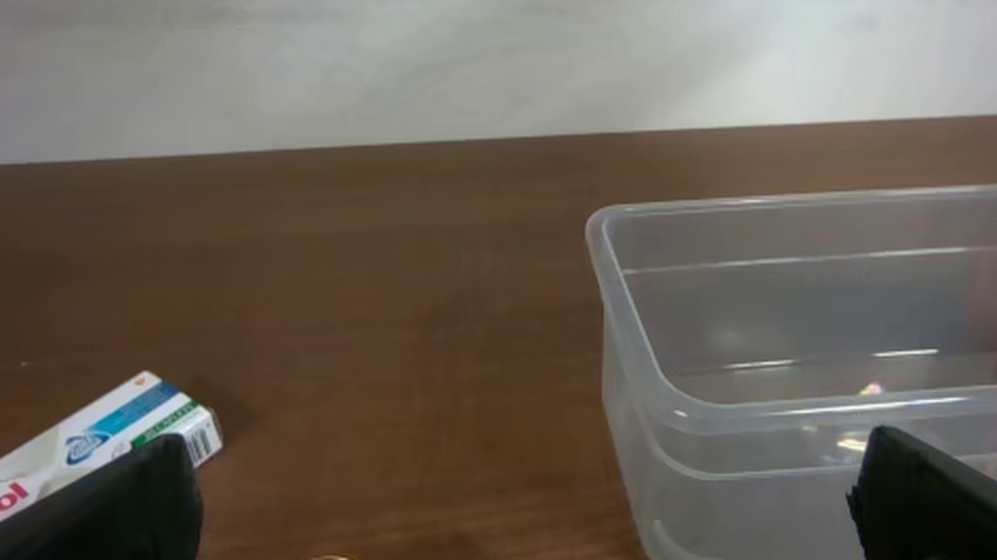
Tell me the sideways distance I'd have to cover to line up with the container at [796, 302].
right 13.1 cm
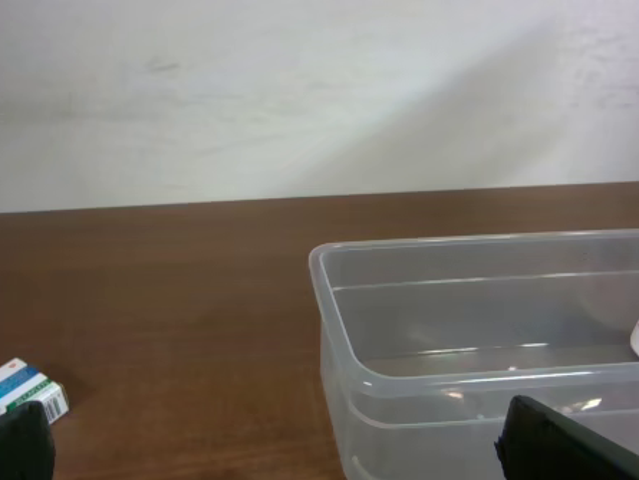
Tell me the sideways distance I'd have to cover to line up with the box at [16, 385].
left 17.2 cm
